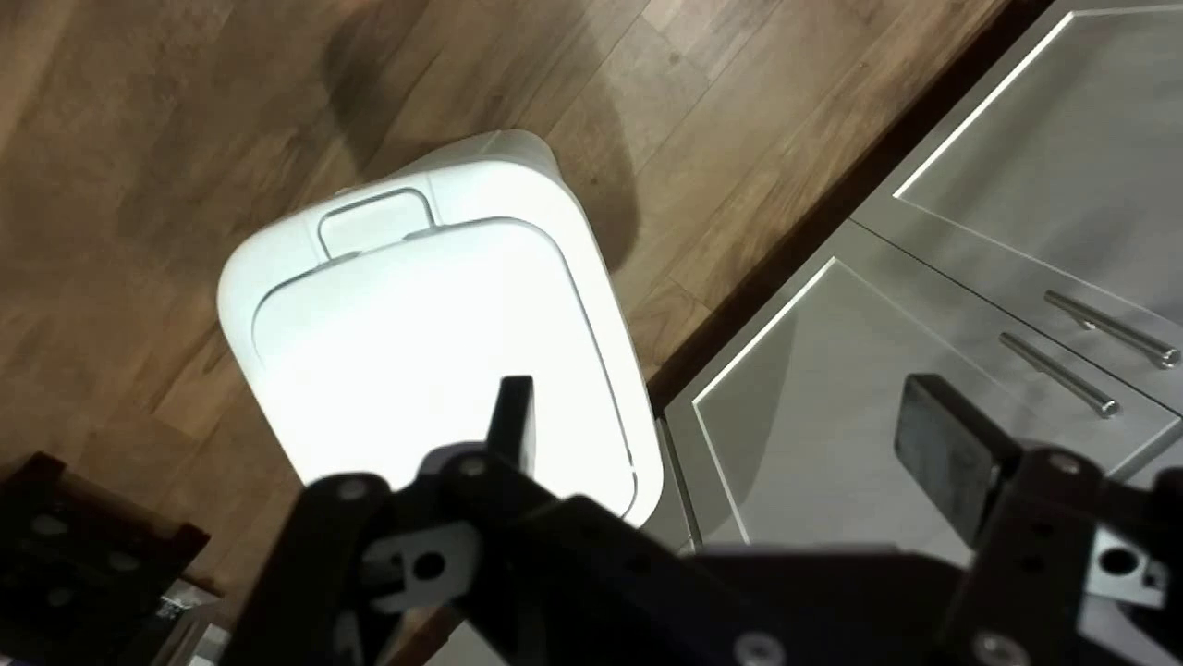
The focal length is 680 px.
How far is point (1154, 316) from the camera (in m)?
0.532
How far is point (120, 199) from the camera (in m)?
1.054
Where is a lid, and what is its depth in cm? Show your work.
Pixel: (396, 334)
Opposite edges: (277, 435), (598, 352)
Size in pixels = √((598 − 277)² + (435 − 352)²) = 332 px
Physical size ≈ 28.6 cm
Depth = focal length × physical size / size in pixels = 680 × 28.6 / 332 = 58.6 cm
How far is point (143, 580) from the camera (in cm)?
123.1
